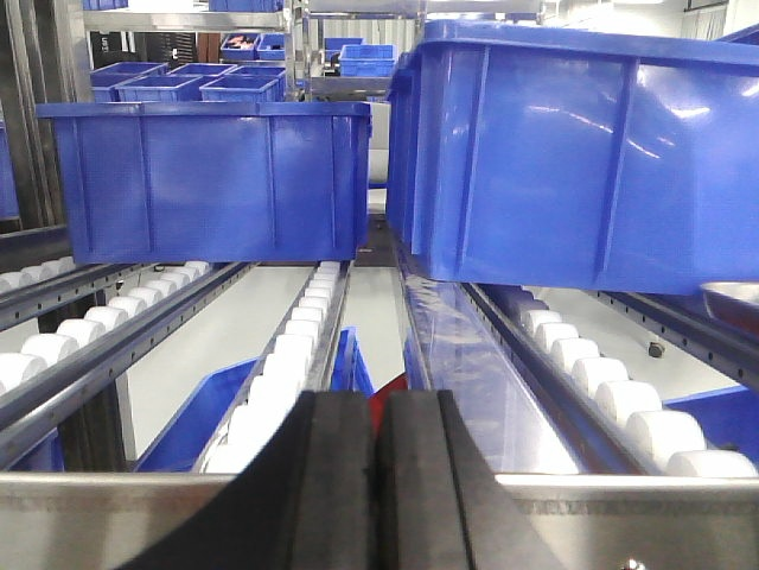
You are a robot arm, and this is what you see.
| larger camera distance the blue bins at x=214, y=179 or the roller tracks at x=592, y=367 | blue bins |
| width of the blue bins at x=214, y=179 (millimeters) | 168 |
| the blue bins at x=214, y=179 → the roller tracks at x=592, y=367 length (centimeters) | 43.1 |
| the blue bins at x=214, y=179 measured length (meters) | 0.320 |
